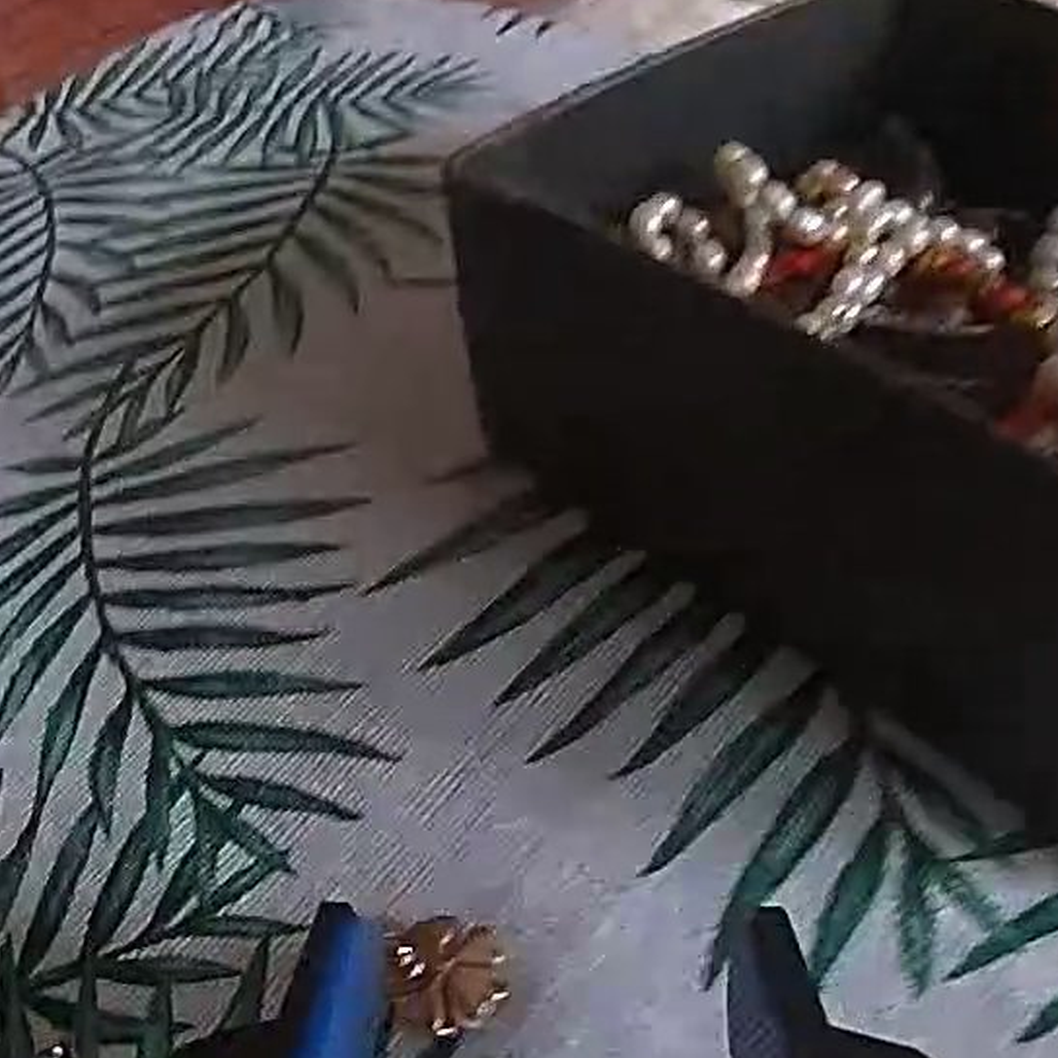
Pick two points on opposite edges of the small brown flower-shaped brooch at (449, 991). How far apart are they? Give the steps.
True span ≈ 1.5 cm
Edge pixels: (449, 916), (449, 1039)
Span in the image = 1039 − 916 = 123 px
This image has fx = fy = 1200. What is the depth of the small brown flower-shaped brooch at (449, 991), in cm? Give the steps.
Distance from the camera = focal length × true span / span in the image = 1200 × 1.5 / 123 = 14.6 cm
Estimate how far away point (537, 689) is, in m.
0.17
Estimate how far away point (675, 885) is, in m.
0.15
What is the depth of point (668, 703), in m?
0.17
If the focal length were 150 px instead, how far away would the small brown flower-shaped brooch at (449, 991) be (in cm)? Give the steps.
Distance from the camera = focal length × true span / span in the image = 150 × 1.5 / 123 = 1.8 cm
